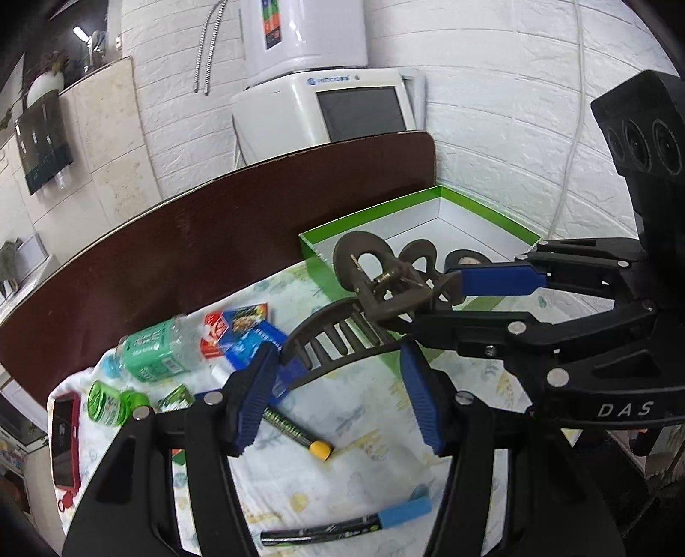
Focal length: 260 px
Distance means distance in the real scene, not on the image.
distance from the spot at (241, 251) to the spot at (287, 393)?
18.0 centimeters
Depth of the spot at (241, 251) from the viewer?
31.1 centimeters
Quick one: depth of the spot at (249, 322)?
29.8 centimeters
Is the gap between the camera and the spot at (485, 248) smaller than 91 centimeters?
yes
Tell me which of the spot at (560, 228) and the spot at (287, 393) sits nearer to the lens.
the spot at (287, 393)
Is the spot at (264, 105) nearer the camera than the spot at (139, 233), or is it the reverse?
the spot at (139, 233)
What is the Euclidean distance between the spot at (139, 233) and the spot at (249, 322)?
17.0 centimeters
